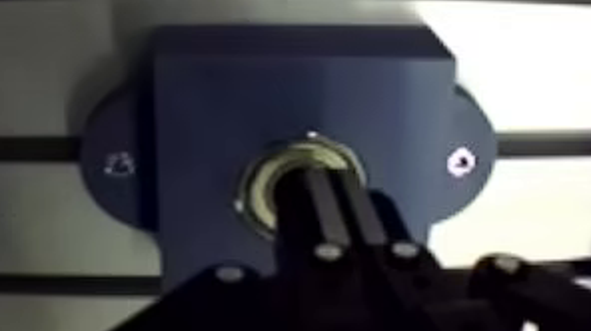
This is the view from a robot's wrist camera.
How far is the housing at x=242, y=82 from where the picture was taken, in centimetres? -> 18.3
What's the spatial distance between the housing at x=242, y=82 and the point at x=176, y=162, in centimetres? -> 2.7
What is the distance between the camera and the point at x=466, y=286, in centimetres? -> 13.3
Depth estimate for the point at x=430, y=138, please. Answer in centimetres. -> 19.8
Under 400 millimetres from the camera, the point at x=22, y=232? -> Yes
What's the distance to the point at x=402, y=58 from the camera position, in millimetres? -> 186
